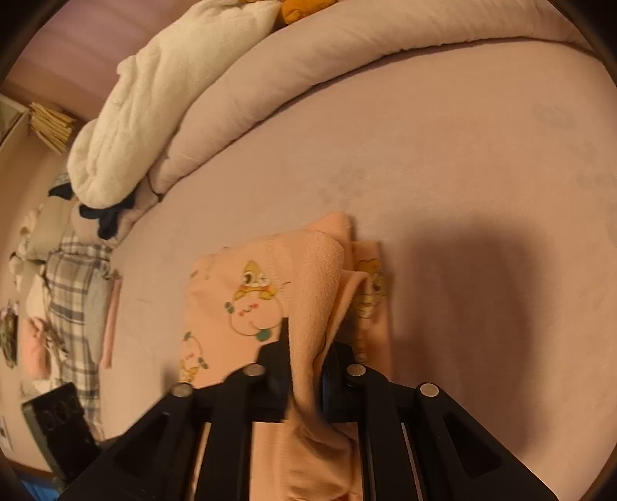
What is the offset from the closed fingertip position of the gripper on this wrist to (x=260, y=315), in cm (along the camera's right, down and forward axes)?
(-3.0, -0.5, 1.0)

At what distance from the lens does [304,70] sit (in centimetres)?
19.5

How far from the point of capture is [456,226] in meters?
0.101

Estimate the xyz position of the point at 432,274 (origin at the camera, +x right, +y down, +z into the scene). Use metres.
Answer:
(0.060, 0.005, 0.104)

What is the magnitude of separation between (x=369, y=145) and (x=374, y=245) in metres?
0.076

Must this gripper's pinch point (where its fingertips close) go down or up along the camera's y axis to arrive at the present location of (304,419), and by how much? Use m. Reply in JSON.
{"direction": "down", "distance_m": 0.018}

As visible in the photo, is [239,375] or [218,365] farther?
[218,365]

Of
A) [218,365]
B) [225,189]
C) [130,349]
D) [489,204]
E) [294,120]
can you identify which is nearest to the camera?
[489,204]

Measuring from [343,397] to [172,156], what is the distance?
41.9 centimetres

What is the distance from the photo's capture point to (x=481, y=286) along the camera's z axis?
0.289 ft

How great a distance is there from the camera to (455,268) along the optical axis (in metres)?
0.098

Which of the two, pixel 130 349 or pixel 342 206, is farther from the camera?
pixel 130 349

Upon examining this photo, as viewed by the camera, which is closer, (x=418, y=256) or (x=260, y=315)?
(x=418, y=256)

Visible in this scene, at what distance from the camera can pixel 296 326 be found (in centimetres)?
8.4

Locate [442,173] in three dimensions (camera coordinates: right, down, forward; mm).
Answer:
(76, -51, 111)

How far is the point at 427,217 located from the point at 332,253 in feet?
0.192

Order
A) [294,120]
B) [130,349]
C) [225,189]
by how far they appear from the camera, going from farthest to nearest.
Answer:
[130,349]
[225,189]
[294,120]

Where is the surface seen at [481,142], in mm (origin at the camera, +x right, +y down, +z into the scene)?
(104, -73, 100)

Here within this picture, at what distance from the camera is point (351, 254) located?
0.415ft

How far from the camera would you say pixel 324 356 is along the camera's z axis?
0.271 ft

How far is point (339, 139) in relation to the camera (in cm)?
16.4

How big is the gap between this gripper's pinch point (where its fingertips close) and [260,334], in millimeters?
30

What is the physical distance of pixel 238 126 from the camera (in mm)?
268

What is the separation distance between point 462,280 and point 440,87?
149 mm

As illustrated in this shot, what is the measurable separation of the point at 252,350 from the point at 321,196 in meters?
0.109

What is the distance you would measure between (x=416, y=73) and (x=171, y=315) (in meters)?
0.347

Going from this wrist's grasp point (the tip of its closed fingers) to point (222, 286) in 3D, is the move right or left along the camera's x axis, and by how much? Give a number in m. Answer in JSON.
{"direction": "left", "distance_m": 0.062}
